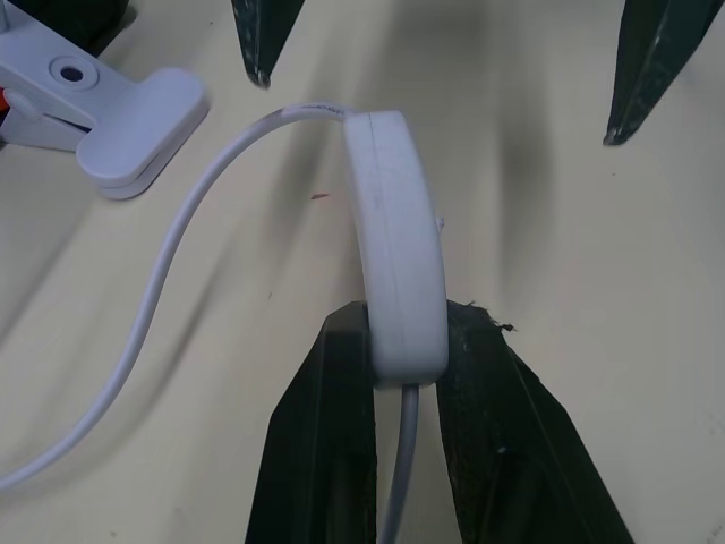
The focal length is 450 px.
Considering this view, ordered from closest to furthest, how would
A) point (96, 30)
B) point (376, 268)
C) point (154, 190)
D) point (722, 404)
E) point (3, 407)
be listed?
1. point (376, 268)
2. point (722, 404)
3. point (3, 407)
4. point (154, 190)
5. point (96, 30)

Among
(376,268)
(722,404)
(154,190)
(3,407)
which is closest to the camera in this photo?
(376,268)

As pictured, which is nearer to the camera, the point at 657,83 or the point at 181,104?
the point at 657,83

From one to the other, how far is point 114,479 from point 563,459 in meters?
0.12

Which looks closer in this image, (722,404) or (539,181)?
(722,404)

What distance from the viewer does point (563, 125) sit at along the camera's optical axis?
0.18 meters

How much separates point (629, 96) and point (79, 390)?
0.17 meters

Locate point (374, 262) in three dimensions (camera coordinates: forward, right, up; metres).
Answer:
(0.078, 0.002, 0.002)

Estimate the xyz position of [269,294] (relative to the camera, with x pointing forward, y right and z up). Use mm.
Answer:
(156, -33, -7)

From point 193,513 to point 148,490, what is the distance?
1.6 centimetres

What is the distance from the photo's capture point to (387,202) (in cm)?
8.0

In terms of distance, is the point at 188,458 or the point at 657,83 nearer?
the point at 657,83

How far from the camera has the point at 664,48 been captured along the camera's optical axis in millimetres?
81

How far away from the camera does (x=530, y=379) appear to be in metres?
0.07

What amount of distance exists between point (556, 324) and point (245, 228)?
0.12 meters

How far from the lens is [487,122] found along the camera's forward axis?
0.19 m

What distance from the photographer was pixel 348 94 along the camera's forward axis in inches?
8.25

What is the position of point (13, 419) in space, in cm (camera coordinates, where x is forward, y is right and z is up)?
(14.2, -11.2, -4.7)

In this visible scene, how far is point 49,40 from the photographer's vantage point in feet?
0.61

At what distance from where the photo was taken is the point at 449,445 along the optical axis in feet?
0.26

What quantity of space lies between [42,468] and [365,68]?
206mm

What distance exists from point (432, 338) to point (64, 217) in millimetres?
186

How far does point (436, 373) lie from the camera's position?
7.5 cm
